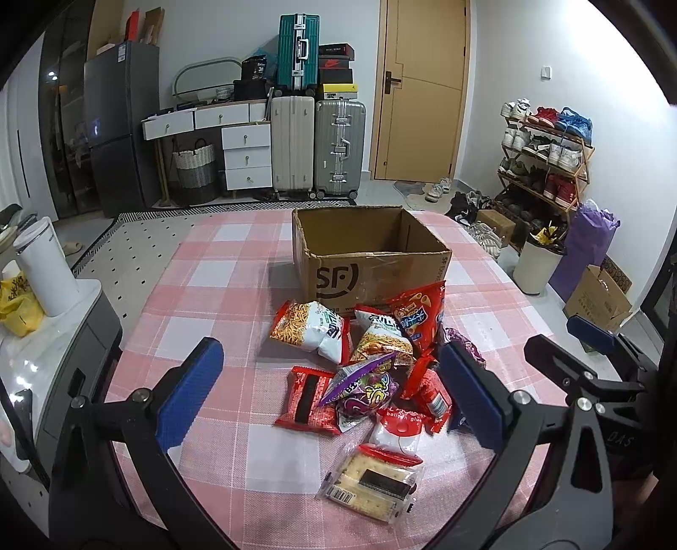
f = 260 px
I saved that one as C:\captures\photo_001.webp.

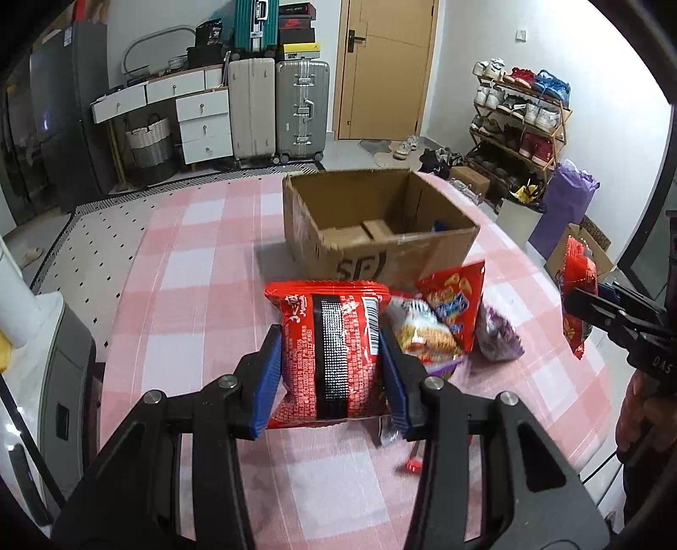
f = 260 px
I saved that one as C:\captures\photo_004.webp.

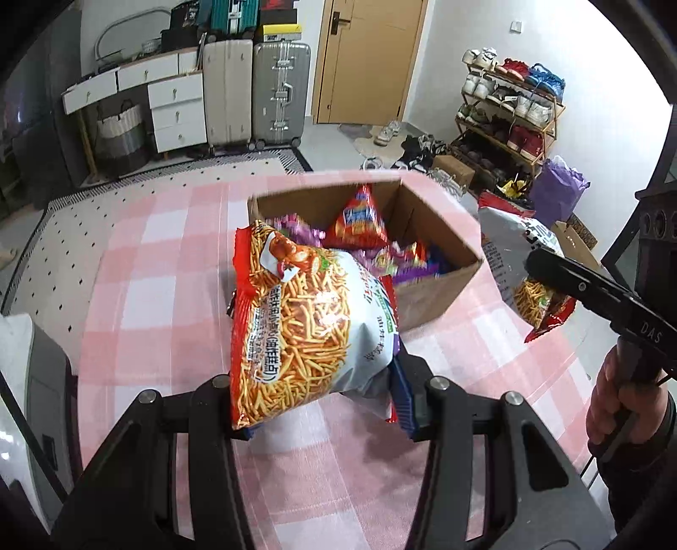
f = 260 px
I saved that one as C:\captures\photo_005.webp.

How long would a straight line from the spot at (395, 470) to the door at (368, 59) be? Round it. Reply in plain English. They're about 110 in apart.
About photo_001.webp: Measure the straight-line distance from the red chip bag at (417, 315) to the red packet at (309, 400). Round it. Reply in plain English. Somewhere around 7 in.
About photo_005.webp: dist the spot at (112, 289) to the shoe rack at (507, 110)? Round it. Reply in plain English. Around 78 in.
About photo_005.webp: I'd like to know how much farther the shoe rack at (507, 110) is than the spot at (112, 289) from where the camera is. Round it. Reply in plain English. The shoe rack at (507, 110) is 35 in farther back.
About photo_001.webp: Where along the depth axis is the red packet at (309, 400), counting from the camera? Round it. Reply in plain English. Roughly 10 in.
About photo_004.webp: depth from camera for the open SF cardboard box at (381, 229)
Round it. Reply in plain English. About 17 in.
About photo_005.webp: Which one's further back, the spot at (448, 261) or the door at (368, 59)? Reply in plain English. The door at (368, 59).
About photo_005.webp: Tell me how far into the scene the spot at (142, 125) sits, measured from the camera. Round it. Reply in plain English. That's 49 in.
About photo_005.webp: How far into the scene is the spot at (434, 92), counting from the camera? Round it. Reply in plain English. 80 in.
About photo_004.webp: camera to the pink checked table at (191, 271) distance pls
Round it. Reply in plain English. The depth is 13 in.
